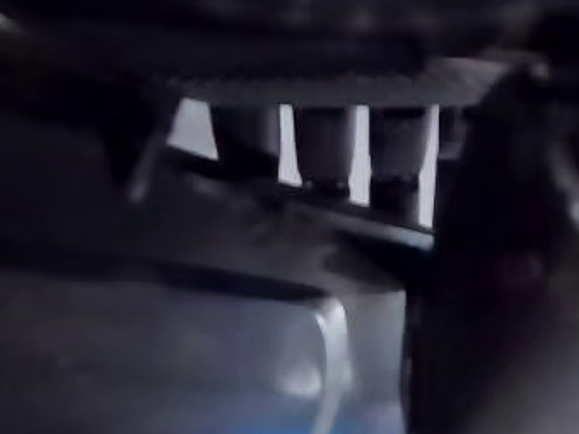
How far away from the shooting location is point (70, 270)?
84 millimetres

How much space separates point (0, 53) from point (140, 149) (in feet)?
0.068

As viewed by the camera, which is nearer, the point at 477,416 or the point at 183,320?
the point at 477,416

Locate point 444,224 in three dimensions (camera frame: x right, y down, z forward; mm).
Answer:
(23, 1, 72)

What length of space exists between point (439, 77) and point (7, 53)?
57mm

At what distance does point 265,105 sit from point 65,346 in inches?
2.01

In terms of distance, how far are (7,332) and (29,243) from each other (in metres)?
0.014

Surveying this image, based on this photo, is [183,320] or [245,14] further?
[183,320]

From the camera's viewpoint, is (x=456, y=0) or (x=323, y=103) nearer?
(x=456, y=0)

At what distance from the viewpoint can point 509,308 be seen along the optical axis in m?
0.059

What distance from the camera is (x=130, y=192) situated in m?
0.084

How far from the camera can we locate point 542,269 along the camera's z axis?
0.054 metres

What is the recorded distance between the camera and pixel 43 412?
0.085 m

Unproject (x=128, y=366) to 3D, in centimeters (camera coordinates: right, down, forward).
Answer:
(-2.7, 2.5, 9.0)

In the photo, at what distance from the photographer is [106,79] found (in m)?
0.077

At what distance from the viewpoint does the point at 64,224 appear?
0.082 metres

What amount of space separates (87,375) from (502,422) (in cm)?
6.5

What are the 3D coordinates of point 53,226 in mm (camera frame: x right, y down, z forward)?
(-35, 1, 81)

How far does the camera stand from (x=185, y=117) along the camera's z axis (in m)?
0.136

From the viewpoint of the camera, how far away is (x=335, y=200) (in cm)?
11.4
